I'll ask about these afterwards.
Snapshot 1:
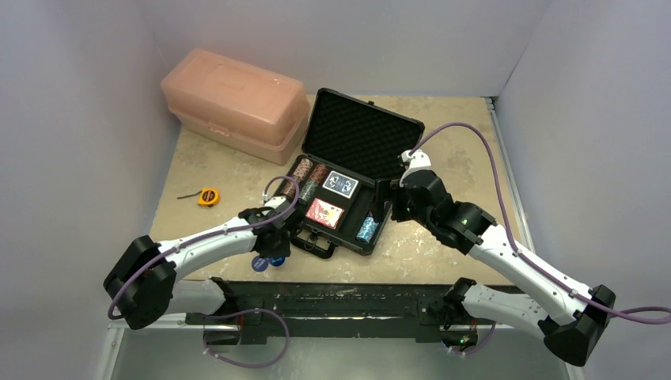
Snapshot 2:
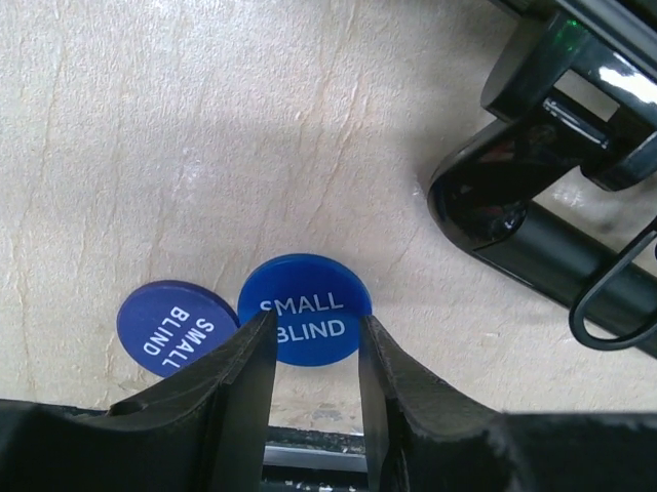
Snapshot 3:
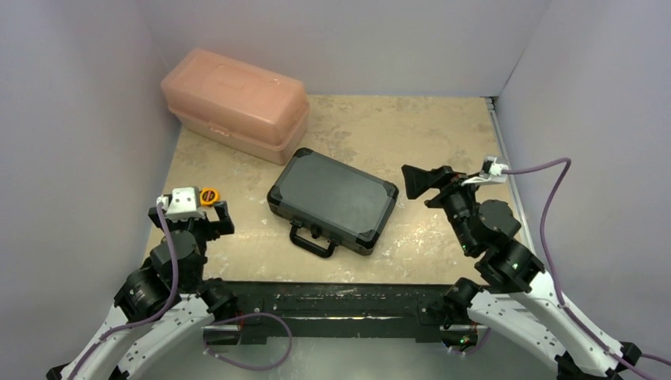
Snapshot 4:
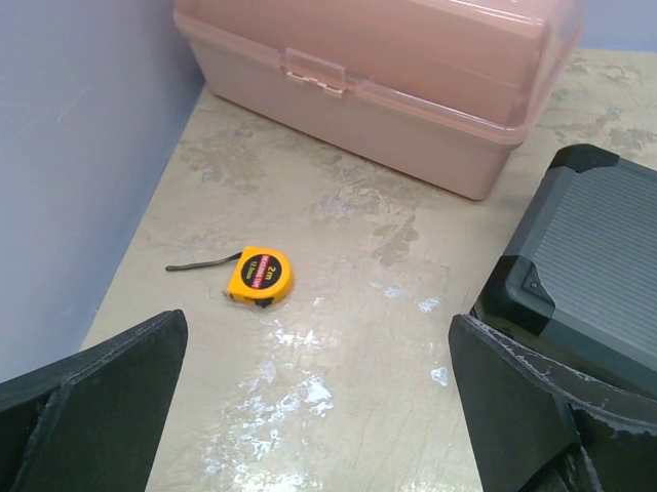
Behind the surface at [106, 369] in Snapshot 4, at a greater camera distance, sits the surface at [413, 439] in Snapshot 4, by 26.4 centimeters.
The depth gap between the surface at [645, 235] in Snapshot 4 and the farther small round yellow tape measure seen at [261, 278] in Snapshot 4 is 8.6 centimeters.
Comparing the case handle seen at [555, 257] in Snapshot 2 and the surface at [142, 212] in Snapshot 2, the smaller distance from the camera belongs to the case handle seen at [555, 257] in Snapshot 2.
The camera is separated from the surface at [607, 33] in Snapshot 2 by 6.8 centimeters.
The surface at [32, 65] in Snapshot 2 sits 12.7 centimeters from the camera.
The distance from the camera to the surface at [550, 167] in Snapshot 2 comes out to 9.3 centimeters.
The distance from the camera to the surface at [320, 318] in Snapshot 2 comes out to 15.9 centimeters.
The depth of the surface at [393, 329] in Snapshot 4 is 41.4 centimeters.
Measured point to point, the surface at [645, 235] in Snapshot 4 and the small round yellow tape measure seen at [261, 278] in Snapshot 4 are 33.3 centimeters apart.
